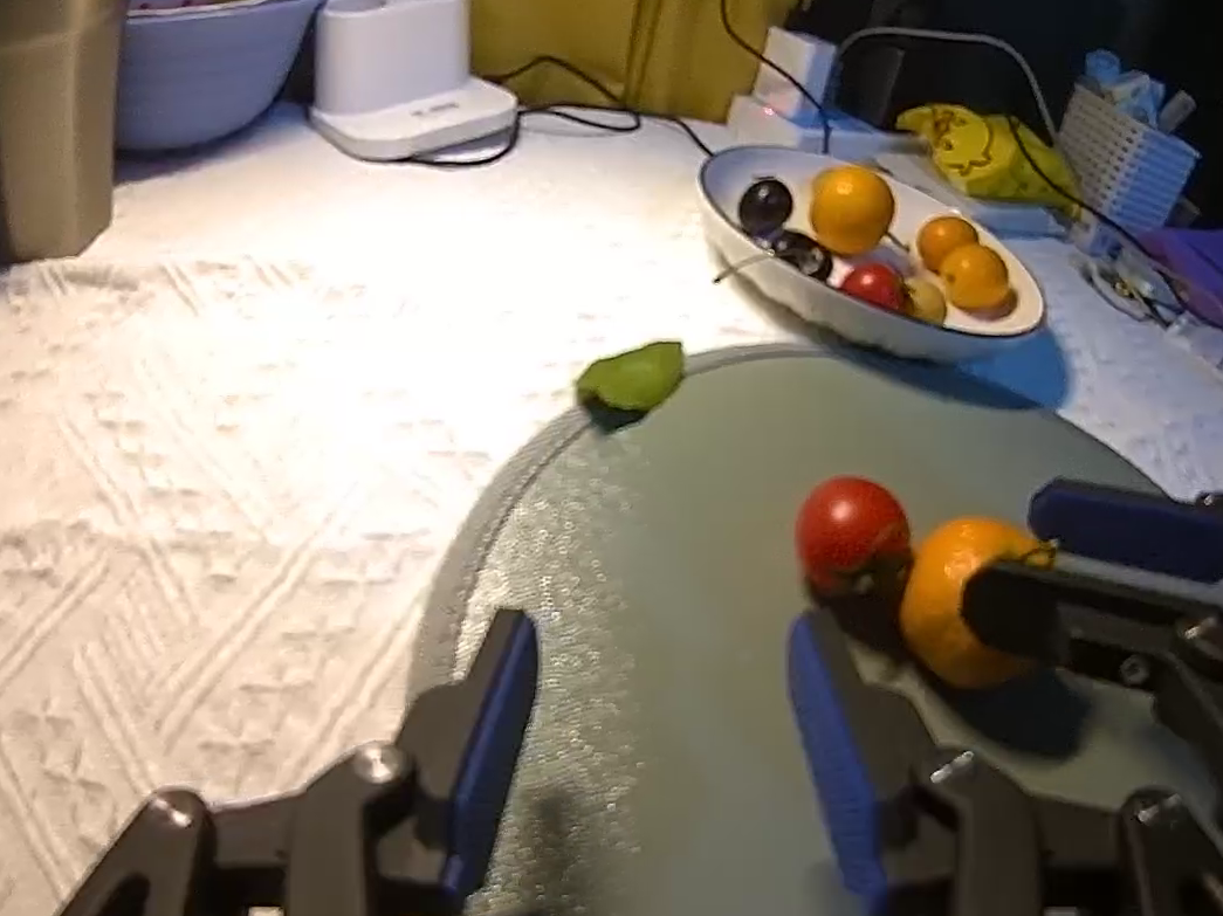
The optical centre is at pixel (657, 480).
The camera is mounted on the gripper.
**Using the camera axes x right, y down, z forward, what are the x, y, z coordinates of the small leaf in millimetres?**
-8, -23, 228

